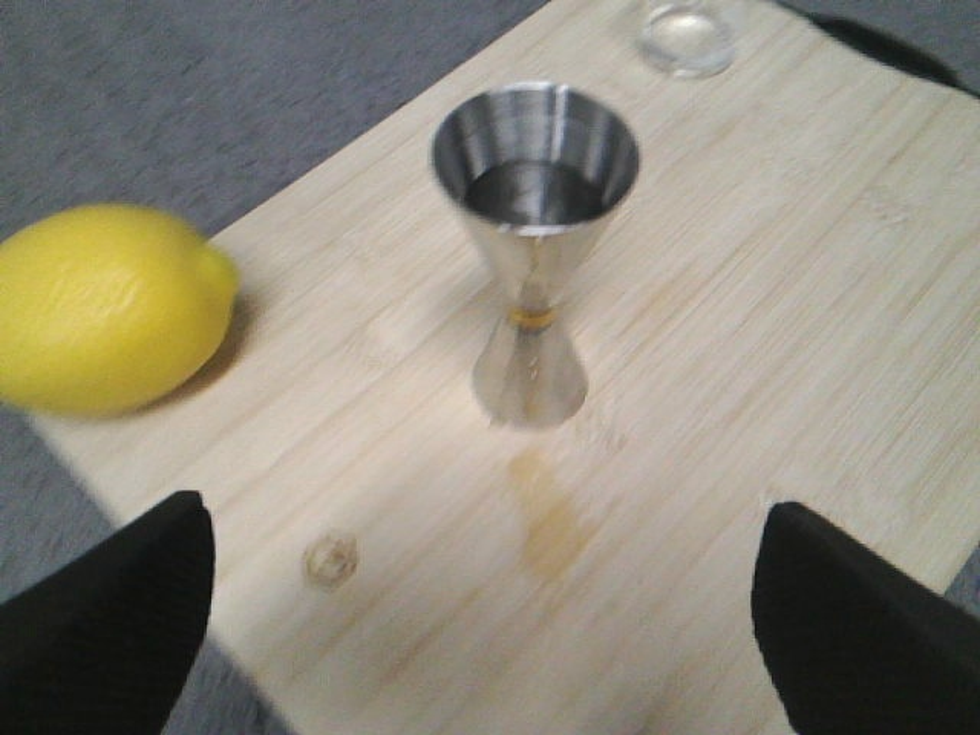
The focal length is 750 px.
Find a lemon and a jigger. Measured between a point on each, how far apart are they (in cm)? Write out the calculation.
Lemon: pixel (117, 294), depth ≈ 22.2 cm
Jigger: pixel (536, 161), depth ≈ 19.0 cm
Offset in the image plane ≈ 12.5 cm
Depth offset = 22.2 - 19.0 = 3.2 cm
Straight-line distance = sqrt(offset in the image plane^2 + depth offset^2) = sqrt(12.5^2 + 3.2^2) = 12.9 cm
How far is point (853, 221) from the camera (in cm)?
30.2
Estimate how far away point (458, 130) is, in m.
0.18
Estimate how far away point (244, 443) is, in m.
0.26
